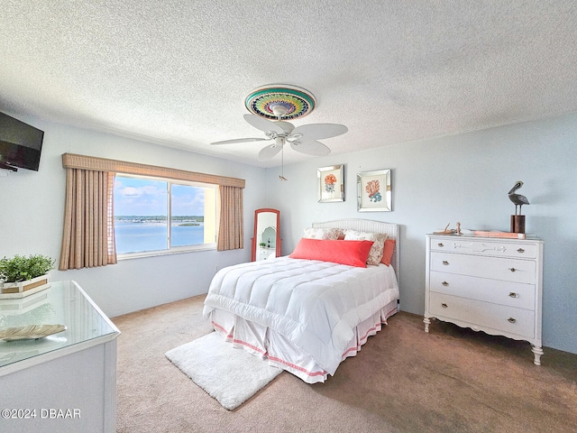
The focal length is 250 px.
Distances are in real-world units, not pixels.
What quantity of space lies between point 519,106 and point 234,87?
263 cm

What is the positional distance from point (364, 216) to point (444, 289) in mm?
1514

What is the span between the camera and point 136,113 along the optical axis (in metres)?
2.55

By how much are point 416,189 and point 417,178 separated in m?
0.16

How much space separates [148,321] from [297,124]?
117 inches

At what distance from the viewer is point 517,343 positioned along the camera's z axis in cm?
256

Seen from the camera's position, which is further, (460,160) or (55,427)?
(460,160)

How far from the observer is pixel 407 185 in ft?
11.4

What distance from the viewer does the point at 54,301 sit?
4.49 feet

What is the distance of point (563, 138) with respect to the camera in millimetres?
2480

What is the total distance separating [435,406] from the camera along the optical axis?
1692mm

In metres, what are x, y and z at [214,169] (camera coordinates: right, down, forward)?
(-1.30, -0.83, 4.33)

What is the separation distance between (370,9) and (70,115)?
3.04m

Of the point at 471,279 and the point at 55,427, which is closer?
the point at 55,427

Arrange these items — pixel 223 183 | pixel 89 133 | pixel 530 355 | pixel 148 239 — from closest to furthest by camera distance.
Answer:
pixel 530 355 < pixel 89 133 < pixel 148 239 < pixel 223 183

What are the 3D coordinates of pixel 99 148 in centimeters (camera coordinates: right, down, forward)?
(-236, -85, 310)

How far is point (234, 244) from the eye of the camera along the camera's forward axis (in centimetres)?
460

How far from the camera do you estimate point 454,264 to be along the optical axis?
264cm

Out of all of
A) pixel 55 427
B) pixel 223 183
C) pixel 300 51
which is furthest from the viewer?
pixel 223 183

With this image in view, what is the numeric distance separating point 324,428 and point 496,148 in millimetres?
3266

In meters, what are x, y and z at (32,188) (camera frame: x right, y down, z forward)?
(-2.74, -0.30, 2.66)

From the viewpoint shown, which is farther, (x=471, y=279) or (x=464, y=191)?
(x=464, y=191)

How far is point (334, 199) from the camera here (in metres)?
4.17
